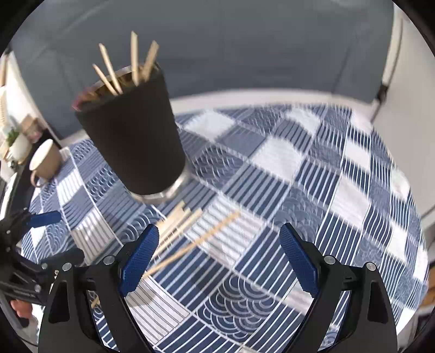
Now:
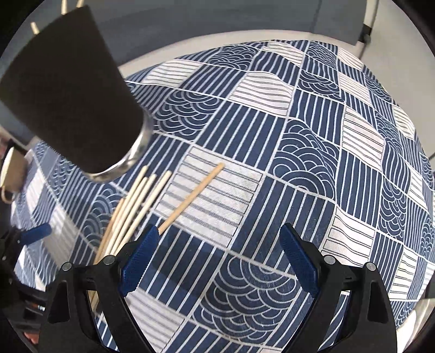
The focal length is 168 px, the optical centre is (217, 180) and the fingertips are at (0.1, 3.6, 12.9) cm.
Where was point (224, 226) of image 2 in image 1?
[232, 253]
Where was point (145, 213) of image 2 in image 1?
[178, 234]
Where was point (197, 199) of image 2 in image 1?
[217, 233]
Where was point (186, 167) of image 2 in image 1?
[213, 208]
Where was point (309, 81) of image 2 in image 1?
[317, 151]
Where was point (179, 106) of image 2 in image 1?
[213, 158]
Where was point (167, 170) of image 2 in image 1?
[198, 208]
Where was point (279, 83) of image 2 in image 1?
[291, 153]
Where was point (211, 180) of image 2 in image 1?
[229, 221]
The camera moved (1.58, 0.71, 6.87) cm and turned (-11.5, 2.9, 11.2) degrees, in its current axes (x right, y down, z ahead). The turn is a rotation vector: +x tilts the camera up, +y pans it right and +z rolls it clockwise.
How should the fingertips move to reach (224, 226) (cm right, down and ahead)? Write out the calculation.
In image 1: (232, 253)
Lens distortion: too large to triangulate
Depth by eye: about 13.3 cm
Right of the camera = (x - centre x) * depth / focal length = (224 - 217) * 13.3 / 168 = 0.6 cm
Down from the camera = (y - centre y) * depth / focal length = (226 - 180) * 13.3 / 168 = 3.6 cm
From the fingertips = (right, down, depth) - fingertips = (0.6, 3.6, 13.3) - (0.1, 3.6, 12.9) = (0.5, 0.0, 0.4) cm
Between the fingers? yes
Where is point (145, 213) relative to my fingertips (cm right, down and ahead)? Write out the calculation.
In image 1: (178, 234)
Lens distortion: too large to triangulate
Depth by eye: about 14.2 cm
Right of the camera: about -6.5 cm
Down from the camera: about 3.0 cm
From the fingertips = (right, down, depth) - fingertips = (-6.5, 3.0, 14.2) - (0.1, 3.6, 12.9) = (-6.6, -0.6, 1.3) cm
Between the fingers? no
